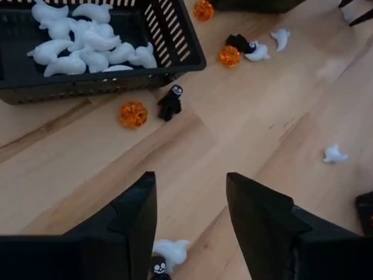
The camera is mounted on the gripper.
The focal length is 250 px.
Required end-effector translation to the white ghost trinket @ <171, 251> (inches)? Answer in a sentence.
In the tool frame, the white ghost trinket @ <171, 251> is offset from the fingertips by 0.5 inches to the left, 3.3 inches down and 2.0 inches forward.
